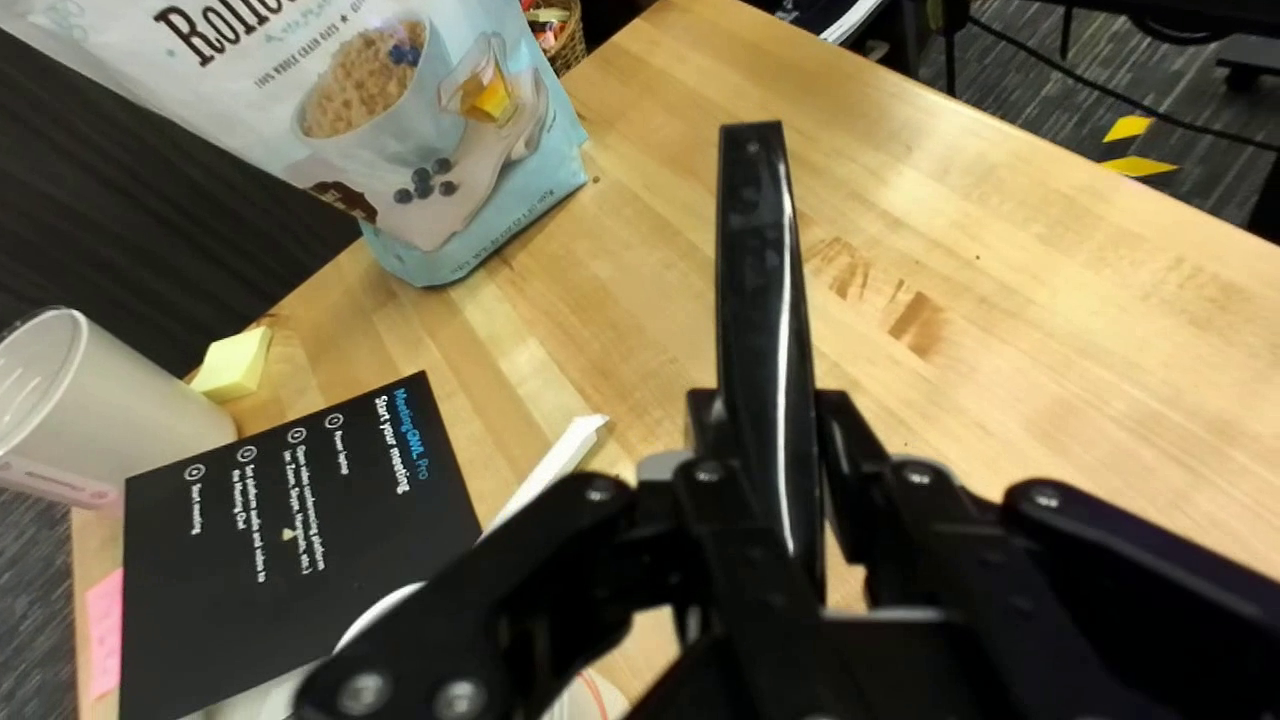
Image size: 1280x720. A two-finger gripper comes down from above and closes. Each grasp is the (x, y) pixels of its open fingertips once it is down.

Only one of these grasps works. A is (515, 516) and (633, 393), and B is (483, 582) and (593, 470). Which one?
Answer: A

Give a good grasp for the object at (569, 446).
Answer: [[522, 507], [628, 402]]

